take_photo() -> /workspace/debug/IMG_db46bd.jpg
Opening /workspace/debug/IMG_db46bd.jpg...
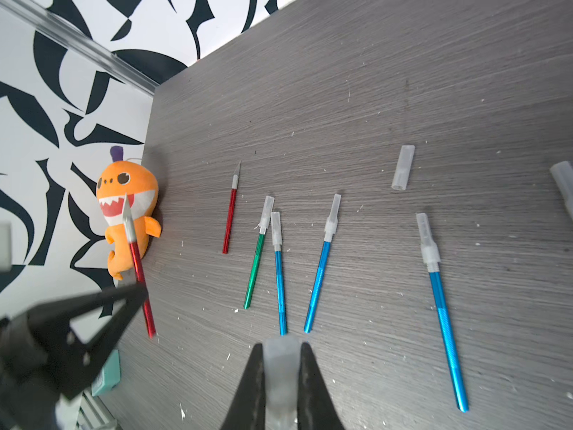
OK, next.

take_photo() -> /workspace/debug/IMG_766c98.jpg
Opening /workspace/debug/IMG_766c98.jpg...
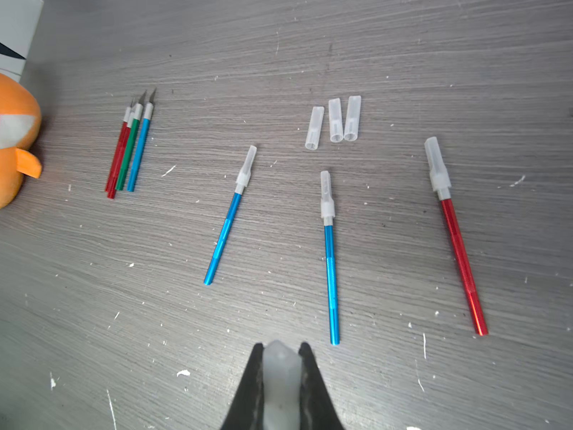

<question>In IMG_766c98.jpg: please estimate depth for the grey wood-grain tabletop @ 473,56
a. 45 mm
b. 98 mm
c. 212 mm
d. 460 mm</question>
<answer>c</answer>
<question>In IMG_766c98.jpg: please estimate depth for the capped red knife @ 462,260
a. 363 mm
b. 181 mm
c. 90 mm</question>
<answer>b</answer>
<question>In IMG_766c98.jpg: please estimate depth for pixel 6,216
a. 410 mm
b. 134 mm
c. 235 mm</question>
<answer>a</answer>
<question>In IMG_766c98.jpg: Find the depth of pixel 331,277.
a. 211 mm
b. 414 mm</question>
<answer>a</answer>
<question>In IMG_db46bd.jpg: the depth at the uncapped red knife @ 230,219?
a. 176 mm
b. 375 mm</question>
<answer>b</answer>
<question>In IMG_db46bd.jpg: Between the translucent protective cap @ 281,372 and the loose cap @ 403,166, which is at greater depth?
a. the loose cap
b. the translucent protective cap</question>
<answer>a</answer>
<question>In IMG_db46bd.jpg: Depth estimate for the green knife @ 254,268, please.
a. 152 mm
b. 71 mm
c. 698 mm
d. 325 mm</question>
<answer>d</answer>
